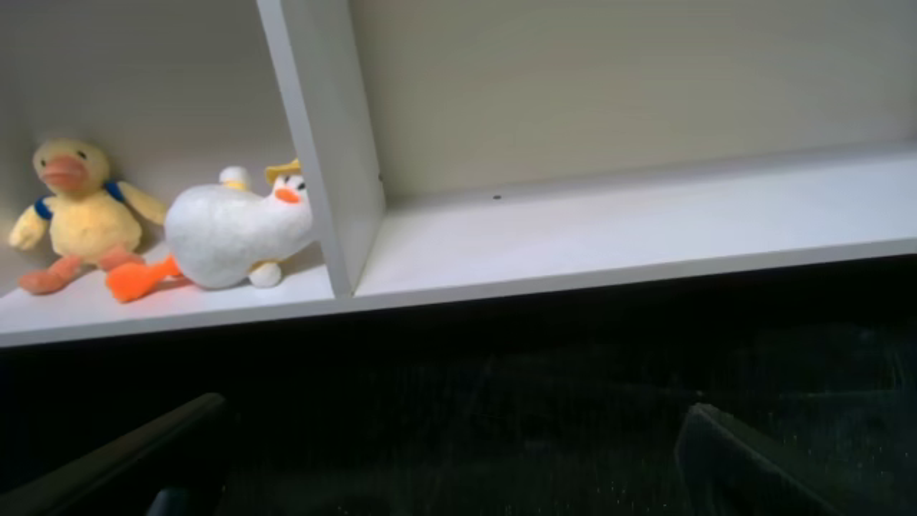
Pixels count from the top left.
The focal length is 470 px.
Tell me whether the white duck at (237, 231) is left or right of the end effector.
left

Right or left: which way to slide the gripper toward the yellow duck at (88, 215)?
left

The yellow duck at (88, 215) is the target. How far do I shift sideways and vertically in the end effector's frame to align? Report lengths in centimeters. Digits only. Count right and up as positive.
[-31.6, -7.8]

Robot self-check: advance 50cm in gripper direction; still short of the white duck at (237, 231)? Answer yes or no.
No.

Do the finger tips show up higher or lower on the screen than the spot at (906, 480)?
Higher.

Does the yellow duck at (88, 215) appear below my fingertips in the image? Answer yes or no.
No.

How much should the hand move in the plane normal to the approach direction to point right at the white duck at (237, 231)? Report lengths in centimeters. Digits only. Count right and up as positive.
[-15.9, -6.4]

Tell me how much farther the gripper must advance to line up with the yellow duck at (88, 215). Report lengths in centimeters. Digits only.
28.6

